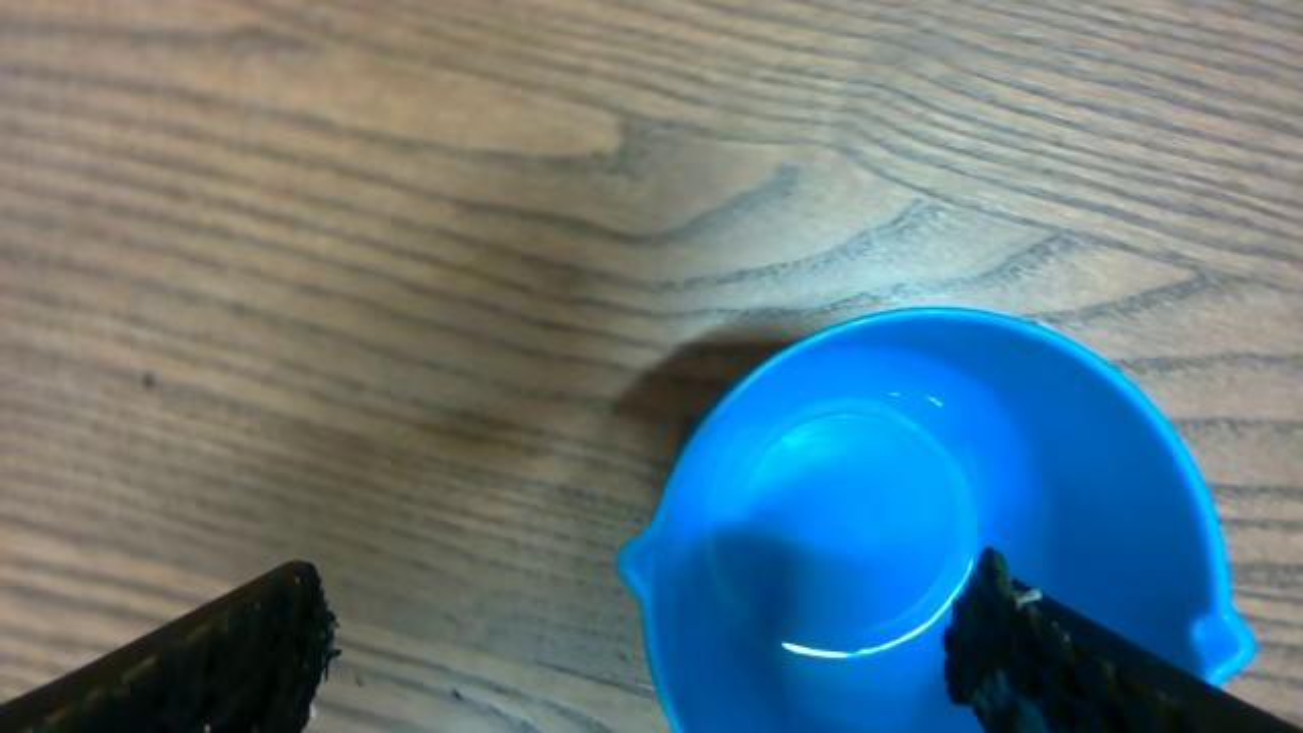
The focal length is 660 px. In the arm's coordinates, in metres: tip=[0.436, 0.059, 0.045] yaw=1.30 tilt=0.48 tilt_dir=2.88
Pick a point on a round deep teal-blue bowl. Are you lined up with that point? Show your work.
Round deep teal-blue bowl: pixel (933, 436)
Spot straight below the gripper: (647, 599)
Error right in the image ~ 0.059 m
Error up in the image ~ 0.022 m
Image right, in the arm's axes = (cos(yaw), sin(yaw)) = (cos(1.30), sin(1.30)) = (0.267, 0.964)
Image up, in the arm's axes = (-sin(yaw), cos(yaw)) = (-0.964, 0.267)
Move = error right * image right + error up * image up = 0.059 * (0.267, 0.964) + 0.022 * (-0.964, 0.267) = (-0.005, 0.063) m
Goal = tip + move = (0.436, 0.059) + (-0.005, 0.063) = (0.431, 0.122) m
Distance to move = sqrt((-0.005)**2 + 0.063**2) = 0.063 m
Lined up (within 0.02 m)? 0.063 >= 0.02, so no
